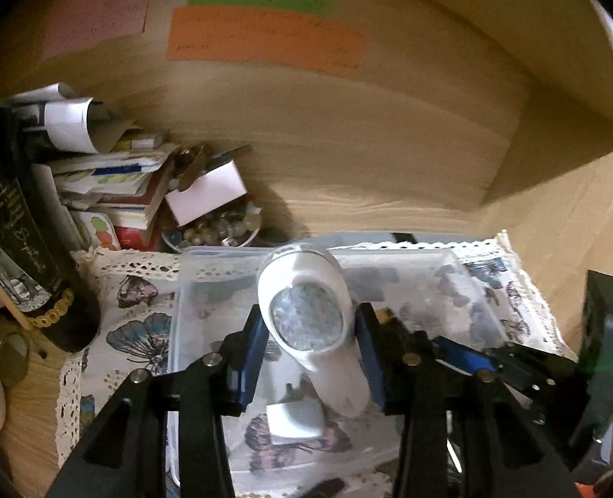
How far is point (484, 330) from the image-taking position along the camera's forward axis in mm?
263

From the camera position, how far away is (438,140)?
1.007 feet

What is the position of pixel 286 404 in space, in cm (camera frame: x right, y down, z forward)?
(-1.4, 10.1, 14.4)

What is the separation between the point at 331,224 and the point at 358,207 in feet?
0.150

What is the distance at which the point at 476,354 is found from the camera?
0.146 m

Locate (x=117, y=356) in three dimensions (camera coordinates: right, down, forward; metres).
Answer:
(-0.161, 0.091, 0.159)

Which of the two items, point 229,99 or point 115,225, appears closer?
point 115,225

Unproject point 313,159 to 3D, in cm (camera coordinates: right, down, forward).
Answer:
(0.9, -10.9, 30.0)

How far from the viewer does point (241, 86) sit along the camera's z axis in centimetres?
22.0

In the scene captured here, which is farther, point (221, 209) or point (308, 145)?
point (308, 145)

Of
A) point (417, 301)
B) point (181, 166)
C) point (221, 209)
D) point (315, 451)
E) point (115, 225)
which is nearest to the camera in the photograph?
point (315, 451)

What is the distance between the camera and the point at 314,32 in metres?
0.190

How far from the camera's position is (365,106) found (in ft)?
0.856

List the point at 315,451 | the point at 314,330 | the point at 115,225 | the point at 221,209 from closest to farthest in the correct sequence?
the point at 314,330, the point at 315,451, the point at 115,225, the point at 221,209

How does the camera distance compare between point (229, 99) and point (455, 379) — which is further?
point (229, 99)

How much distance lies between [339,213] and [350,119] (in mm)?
138

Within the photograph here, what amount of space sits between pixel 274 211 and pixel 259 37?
219 millimetres

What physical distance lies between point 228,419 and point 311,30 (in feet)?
1.170

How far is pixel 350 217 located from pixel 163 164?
26.6cm

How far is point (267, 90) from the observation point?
0.229 meters

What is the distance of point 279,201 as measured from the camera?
1.080ft

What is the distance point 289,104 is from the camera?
245 millimetres

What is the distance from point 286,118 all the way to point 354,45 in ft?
0.376
